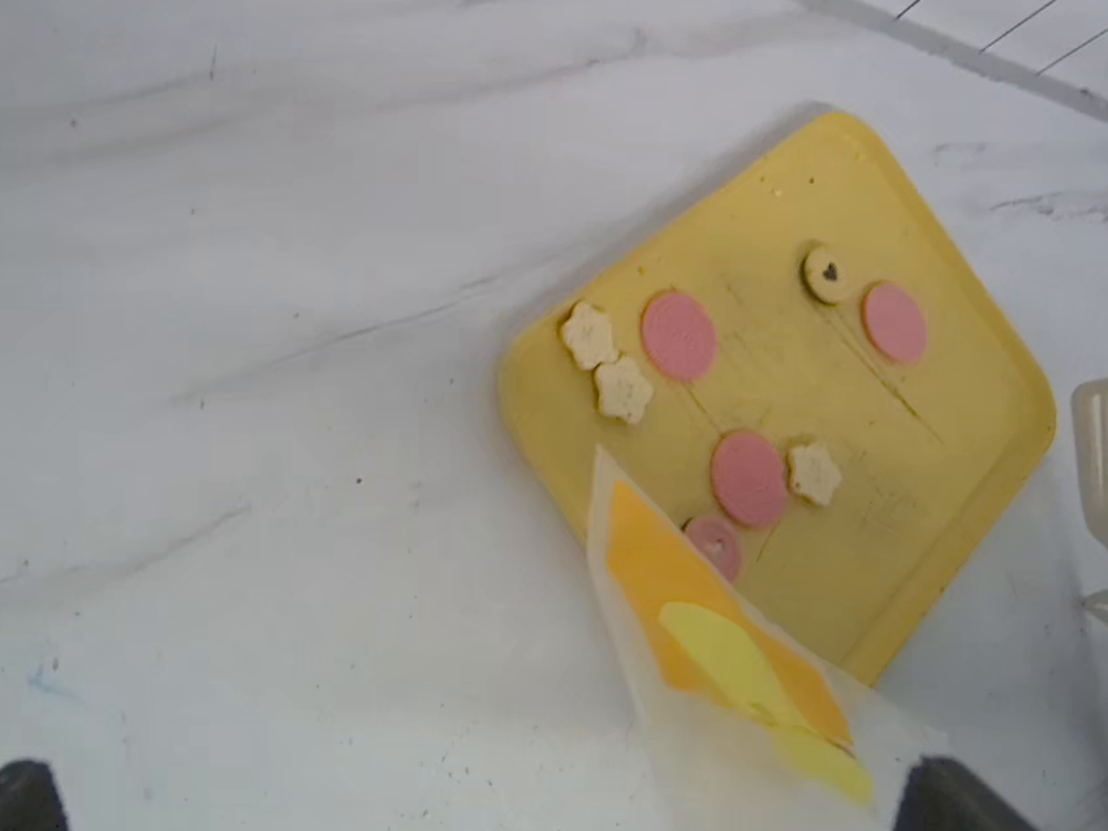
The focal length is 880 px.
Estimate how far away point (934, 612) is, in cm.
44.8
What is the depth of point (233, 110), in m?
0.386
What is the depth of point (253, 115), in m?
0.389
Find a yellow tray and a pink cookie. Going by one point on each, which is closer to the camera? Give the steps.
Yellow tray: at (934, 431), depth ≈ 48.3 cm
Pink cookie: at (751, 490), depth ≈ 42.5 cm
Compare the depths: 42.5 < 48.3
Answer: pink cookie
